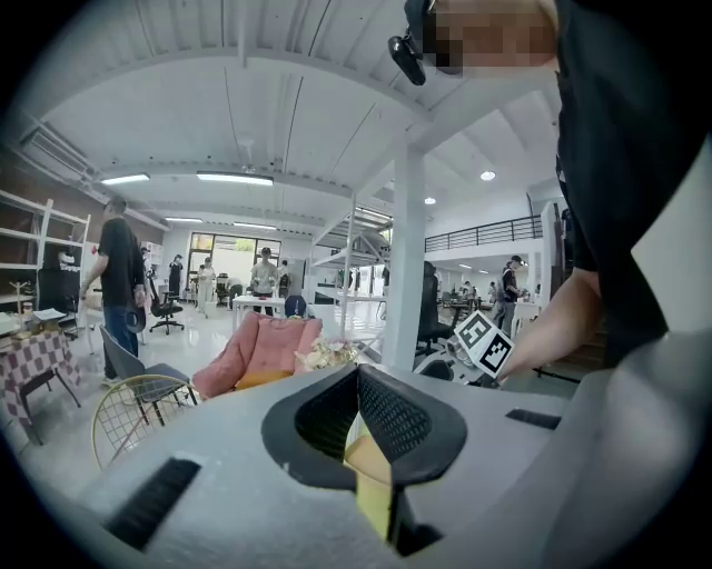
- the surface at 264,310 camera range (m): 3.2
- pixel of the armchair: 261,350
